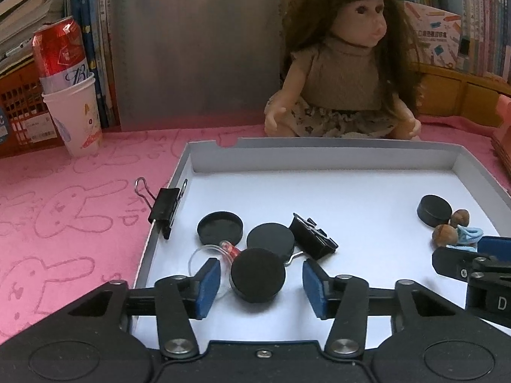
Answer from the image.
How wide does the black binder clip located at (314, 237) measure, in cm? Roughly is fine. 2 cm.
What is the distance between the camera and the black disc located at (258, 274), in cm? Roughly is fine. 16 cm.
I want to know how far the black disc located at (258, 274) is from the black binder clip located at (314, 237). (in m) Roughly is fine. 0.05 m.
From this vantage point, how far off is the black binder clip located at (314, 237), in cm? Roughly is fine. 19 cm.
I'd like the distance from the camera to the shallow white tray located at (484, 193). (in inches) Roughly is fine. 9 in.
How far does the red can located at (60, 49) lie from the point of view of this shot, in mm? 226 mm.
